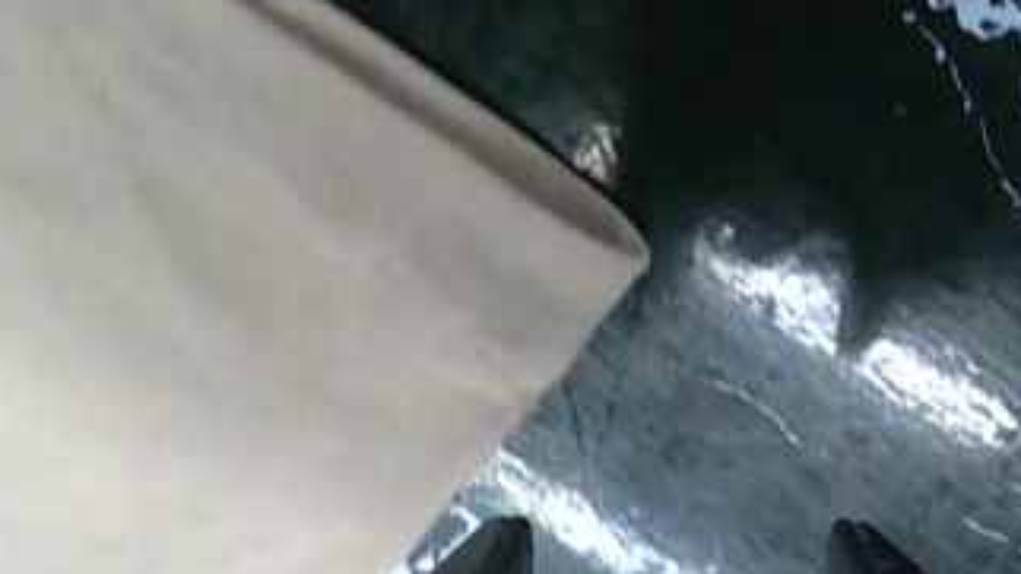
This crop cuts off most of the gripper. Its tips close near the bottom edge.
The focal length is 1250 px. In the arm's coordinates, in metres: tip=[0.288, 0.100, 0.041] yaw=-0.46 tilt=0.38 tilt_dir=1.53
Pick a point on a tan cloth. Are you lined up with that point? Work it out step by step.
Tan cloth: pixel (112, 299)
Going straight down, the gripper lands at: (714, 420)
Offset right in the image ≈ -0.086 m
Offset up in the image ≈ 0.014 m
Image right, in the arm's axes = (cos(yaw), sin(yaw)) = (cos(-0.46), sin(-0.46)) = (0.896, -0.444)
Image up, in the arm's axes = (-sin(yaw), cos(yaw)) = (0.444, 0.896)
Move = offset right · image right + offset up · image up = -0.086 · (0.896, -0.444) + 0.014 · (0.444, 0.896) = (-0.071, 0.051) m
New position = tip + move = (0.288, 0.100) + (-0.071, 0.051) = (0.217, 0.151) m
Length of the move = √((-0.071)² + 0.051²) = 0.087 m
Lined up (within 0.02 m)? 0.087 ≥ 0.02, so no
